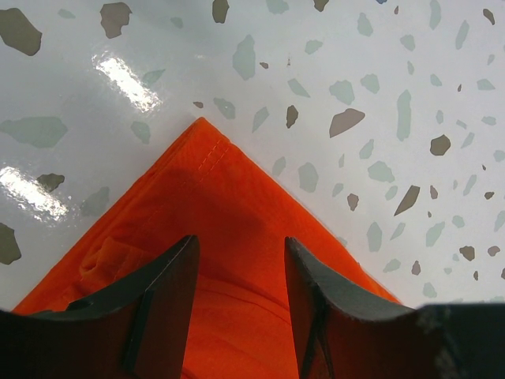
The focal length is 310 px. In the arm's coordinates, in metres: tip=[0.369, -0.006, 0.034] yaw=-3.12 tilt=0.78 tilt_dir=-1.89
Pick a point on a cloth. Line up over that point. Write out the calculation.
Cloth: pixel (203, 189)
Going straight down, the gripper lands at: (228, 230)
Offset right in the picture ≈ -0.014 m
Offset up in the picture ≈ 0.023 m
Picture right, in the arm's axes = (cos(yaw), sin(yaw)) = (cos(-3.12), sin(-3.12)) = (-1.000, -0.022)
Picture up, in the arm's axes = (-sin(yaw), cos(yaw)) = (0.022, -1.000)
Move = offset right × picture right + offset up × picture up = -0.014 × (-1.000, -0.022) + 0.023 × (0.022, -1.000) = (0.015, -0.023) m
Target = tip + move = (0.369, -0.006) + (0.015, -0.023) = (0.384, -0.029) m
Distance to move = √(0.015² + (-0.023)²) = 0.027 m
Lined up already (within 0.02 m)? 0.027 ≥ 0.02, so no
